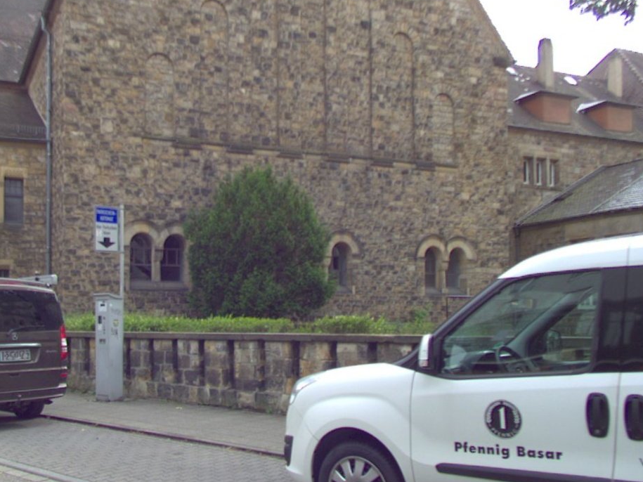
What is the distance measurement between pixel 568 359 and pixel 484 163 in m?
23.8

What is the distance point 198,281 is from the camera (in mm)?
19623

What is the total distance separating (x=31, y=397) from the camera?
28.0ft

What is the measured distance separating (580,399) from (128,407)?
797 centimetres

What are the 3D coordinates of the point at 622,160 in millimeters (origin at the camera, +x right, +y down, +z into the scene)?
(13014, -3344, 34141)

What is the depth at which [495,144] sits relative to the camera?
2732 centimetres

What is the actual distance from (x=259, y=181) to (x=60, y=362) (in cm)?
1117

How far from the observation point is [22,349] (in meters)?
8.56

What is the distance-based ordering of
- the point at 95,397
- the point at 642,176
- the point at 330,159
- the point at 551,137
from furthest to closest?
the point at 551,137
the point at 642,176
the point at 330,159
the point at 95,397

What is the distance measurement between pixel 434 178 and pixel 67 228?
13031 millimetres

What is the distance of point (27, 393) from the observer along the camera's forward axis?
856 centimetres

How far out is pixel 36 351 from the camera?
8675 mm

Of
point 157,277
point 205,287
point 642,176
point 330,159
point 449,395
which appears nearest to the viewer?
point 449,395

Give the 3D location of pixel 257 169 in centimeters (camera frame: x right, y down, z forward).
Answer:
(-190, -201, 2056)

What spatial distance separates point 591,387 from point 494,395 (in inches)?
19.1

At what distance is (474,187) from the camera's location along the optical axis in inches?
1046

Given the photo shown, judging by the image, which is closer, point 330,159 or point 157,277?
point 157,277

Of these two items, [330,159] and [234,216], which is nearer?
[234,216]

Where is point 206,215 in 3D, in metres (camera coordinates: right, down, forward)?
(-3.40, -0.75, 20.53)

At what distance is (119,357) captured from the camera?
1098 cm

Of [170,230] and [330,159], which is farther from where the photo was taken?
[330,159]

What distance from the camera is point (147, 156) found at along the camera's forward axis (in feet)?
67.2

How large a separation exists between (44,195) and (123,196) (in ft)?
10.1
